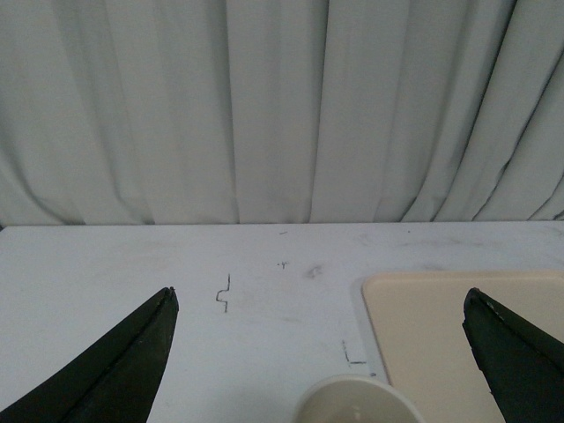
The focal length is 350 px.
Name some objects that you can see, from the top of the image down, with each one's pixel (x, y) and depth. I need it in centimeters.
white curtain: [112, 111], 48.2 cm
white cup: [348, 398], 26.8 cm

